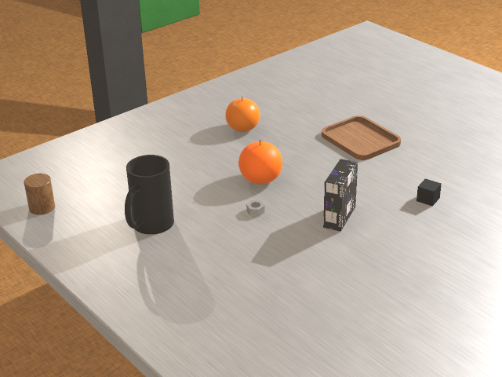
Quick one: depth of the tray at (361, 137)?
(a) 2.7 m
(b) 4.5 m
(c) 1.6 m
(d) 1.0 m
Answer: c
What's the z-distance of the cylinder at (39, 194) from the camera?
(a) 0.4 m
(b) 0.7 m
(c) 1.4 m
Answer: c
If I'm looking through this camera, how far away is the box at (340, 195)?
(a) 2.5 m
(b) 1.4 m
Answer: b
